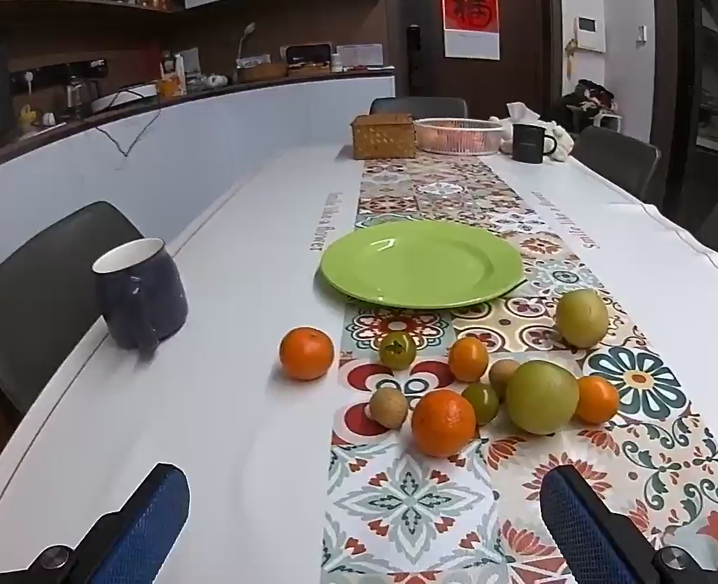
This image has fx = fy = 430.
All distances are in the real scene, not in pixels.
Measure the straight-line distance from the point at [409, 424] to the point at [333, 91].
~197.9cm
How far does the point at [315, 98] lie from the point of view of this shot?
~194.6cm
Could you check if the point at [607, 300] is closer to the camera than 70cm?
Yes
